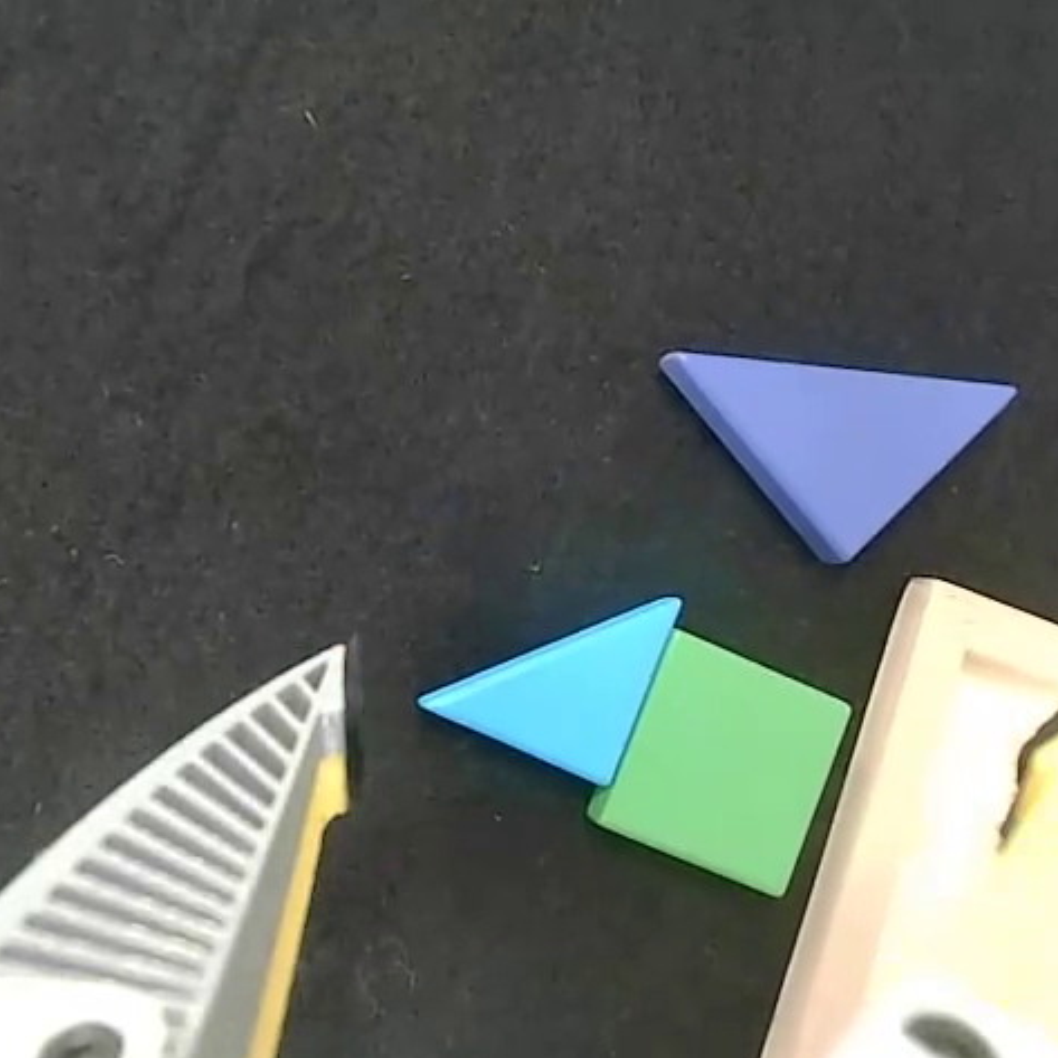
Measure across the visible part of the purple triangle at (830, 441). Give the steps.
True size ≈ 3.3 cm
Edges: (818, 558), (838, 367)
Size in pixels = sqrt((838 - 818)^2 + (558 - 367)^2) = 192 px
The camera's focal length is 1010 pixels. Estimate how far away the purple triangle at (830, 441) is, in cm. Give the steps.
Distance = focal length * true size / size in pixels = 1010 * 3.3 / 192 = 17.4 cm
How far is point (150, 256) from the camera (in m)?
0.166
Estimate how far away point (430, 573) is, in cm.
17.1
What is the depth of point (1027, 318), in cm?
18.9
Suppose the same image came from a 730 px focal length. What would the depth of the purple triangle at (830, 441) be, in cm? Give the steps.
Distance = focal length * true size / size in pixels = 730 * 3.3 / 192 = 12.5 cm
